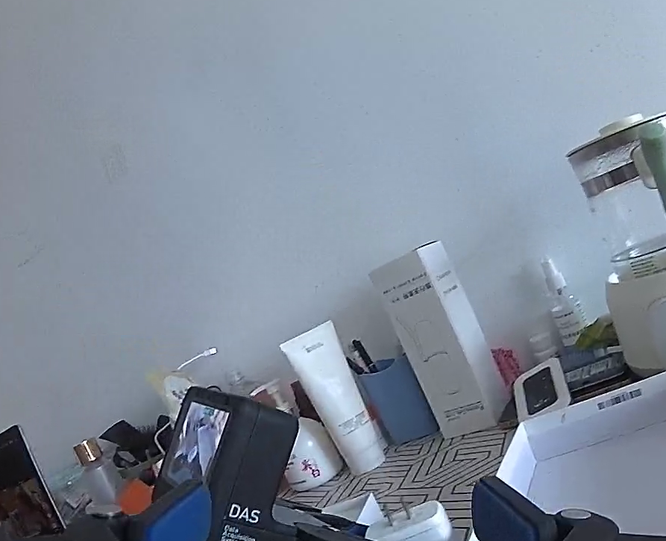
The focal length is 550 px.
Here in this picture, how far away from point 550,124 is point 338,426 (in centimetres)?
43.0

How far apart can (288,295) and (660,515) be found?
1.841 ft

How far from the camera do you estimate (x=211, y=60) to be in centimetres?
75.8

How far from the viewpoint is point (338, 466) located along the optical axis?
0.641 metres

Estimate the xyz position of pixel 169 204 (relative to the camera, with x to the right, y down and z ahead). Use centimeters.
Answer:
(-24.2, -10.4, 80.8)

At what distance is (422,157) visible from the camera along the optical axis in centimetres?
66.6

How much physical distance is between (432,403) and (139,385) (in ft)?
1.692

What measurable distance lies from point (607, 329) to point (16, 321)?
39.99 inches

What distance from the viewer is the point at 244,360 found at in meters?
0.787

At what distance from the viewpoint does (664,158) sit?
13.51 inches

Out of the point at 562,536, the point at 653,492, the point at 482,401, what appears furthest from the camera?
the point at 482,401

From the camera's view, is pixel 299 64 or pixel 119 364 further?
pixel 119 364

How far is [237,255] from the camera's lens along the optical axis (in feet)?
2.539

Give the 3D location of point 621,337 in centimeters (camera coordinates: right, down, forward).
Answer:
(26.5, 5.4, 46.2)

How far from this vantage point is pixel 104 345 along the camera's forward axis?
0.889 meters

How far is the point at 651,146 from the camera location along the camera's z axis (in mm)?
348

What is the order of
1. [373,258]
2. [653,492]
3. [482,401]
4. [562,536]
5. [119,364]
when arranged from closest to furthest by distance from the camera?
[562,536] → [653,492] → [482,401] → [373,258] → [119,364]

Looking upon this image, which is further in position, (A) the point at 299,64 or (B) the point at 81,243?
(B) the point at 81,243

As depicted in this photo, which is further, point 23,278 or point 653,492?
point 23,278

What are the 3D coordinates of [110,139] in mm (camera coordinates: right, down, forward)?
(-357, -223, 839)

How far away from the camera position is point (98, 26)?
829mm

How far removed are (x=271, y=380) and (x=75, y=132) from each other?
1.775 feet

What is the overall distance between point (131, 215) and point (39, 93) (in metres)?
0.338
